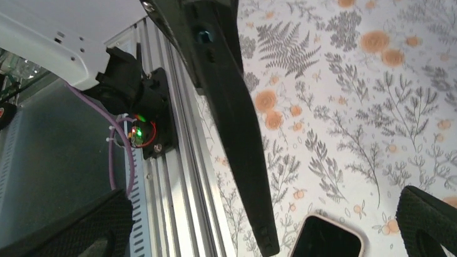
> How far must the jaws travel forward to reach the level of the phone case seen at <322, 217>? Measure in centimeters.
Close to 16.9 cm.
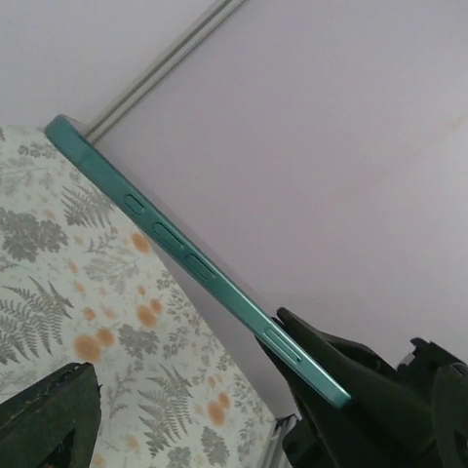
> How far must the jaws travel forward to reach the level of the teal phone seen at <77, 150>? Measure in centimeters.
Close to 4.8 cm.
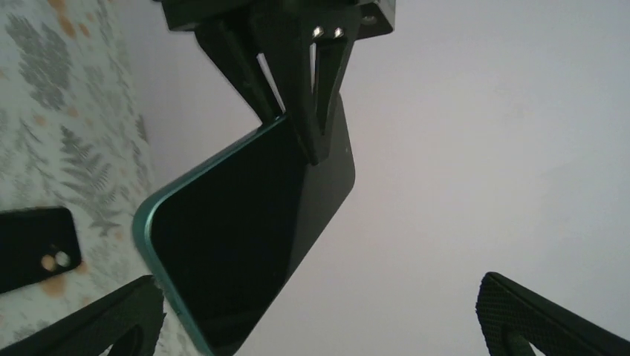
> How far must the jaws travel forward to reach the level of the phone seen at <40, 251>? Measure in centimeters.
Close to 19.2 cm.
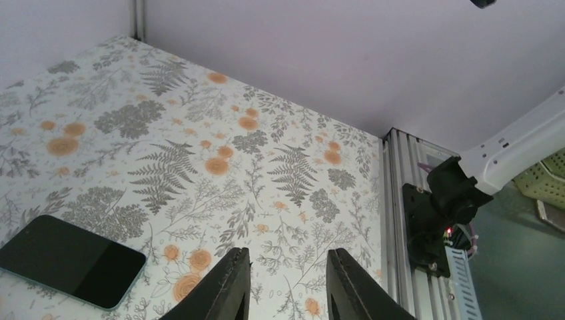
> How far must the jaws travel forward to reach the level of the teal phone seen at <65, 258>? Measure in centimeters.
Close to 17.9 cm.
